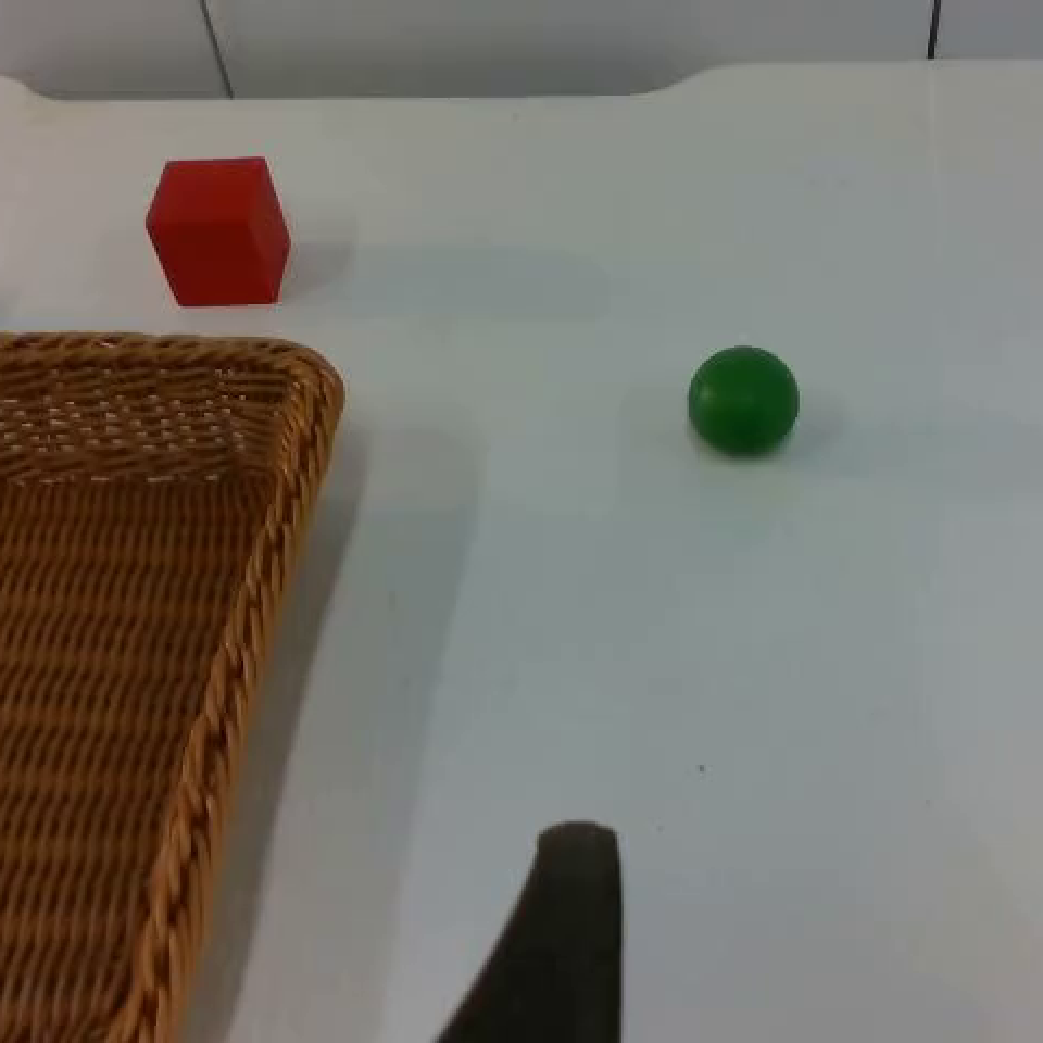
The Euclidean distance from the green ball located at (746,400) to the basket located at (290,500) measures 18.0 cm.
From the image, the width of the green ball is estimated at 4.4 cm.
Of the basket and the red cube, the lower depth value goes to the basket.
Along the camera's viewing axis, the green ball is 51.5 cm out.
